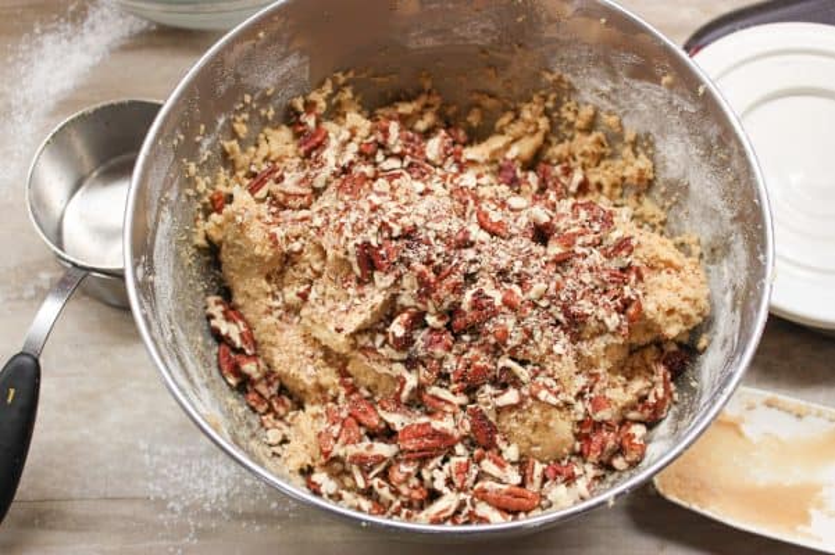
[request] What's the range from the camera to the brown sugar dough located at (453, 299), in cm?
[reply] 44.0
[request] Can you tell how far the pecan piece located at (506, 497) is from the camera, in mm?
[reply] 434
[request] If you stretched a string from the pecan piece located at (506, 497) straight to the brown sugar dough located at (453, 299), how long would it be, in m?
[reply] 0.068
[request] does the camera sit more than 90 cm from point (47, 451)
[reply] no
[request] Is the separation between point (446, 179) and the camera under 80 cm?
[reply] yes
